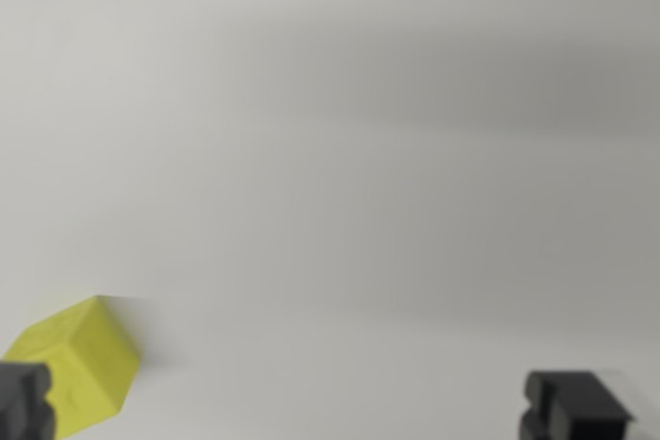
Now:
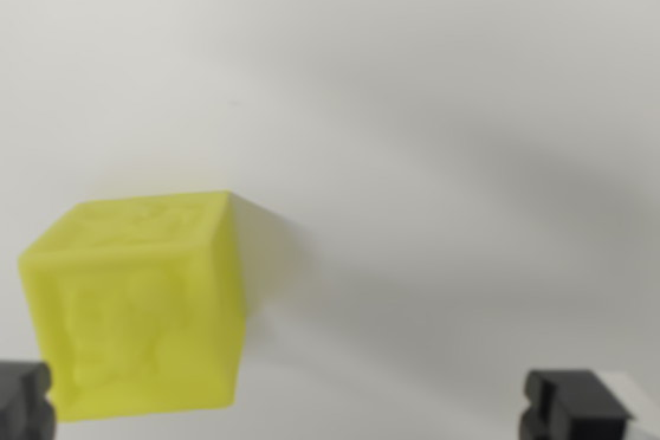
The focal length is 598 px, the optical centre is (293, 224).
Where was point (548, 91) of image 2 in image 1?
[236, 183]
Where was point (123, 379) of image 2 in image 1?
[63, 417]
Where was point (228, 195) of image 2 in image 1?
[97, 298]
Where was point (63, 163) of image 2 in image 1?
[6, 312]
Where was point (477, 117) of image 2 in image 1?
[206, 209]
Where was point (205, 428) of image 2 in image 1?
[149, 424]
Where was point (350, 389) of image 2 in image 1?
[217, 375]
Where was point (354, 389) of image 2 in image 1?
[219, 375]
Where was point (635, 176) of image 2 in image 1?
[309, 207]
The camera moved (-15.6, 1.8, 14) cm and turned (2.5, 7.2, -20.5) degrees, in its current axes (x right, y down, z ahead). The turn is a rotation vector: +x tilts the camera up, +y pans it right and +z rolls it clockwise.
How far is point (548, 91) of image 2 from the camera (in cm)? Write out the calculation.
In image 1: (236, 183)
Lens distortion: small
Without the rotation = (236, 183) rotated by (-2.5, -7.2, 20.5) degrees = (174, 177)
Disparity in x = 174 − 548 = -374 px
Pixels from centre = 174 − 293 = -119 px
Depth = (focal length × move right − pixels from centre × move ahead) ÷ disparity = (598 × (-15.6) − (-119) × 14) ÷ (-374) = (-9328.8 − (-1666)) ÷ (-374) = -7662.8 ÷ (-374) = 20.5 cm
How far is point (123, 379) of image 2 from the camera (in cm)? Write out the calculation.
In image 1: (63, 417)
Lens distortion: small
Without the rotation = (63, 417) rotated by (-2.5, -7.2, 20.5) degrees = (-94, 345)
Disparity in x = -94 − 123 = -217 px
Pixels from centre = -94 − 293 = -387 px
Depth = (focal length × move right − pixels from centre × move ahead) ÷ disparity = (598 × (-15.6) − (-387) × 14) ÷ (-217) = (-9328.8 − (-5418)) ÷ (-217) = -3910.8 ÷ (-217) = 18.0 cm
